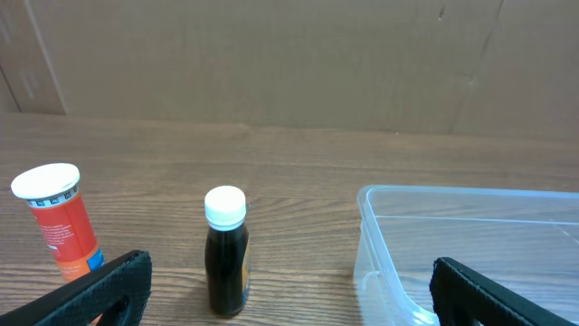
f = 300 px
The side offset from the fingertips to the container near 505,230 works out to 0.210 meters right.
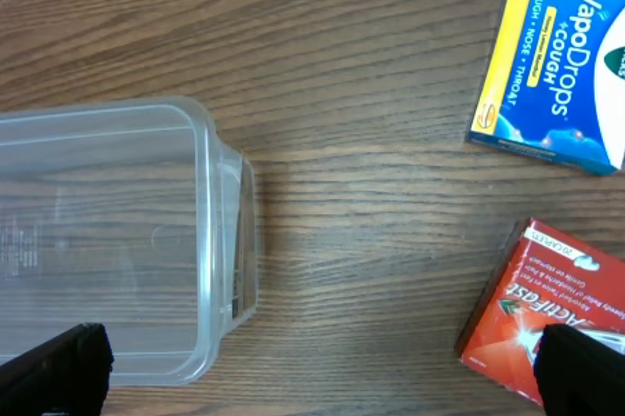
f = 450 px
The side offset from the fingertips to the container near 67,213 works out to 0.187 meters left.
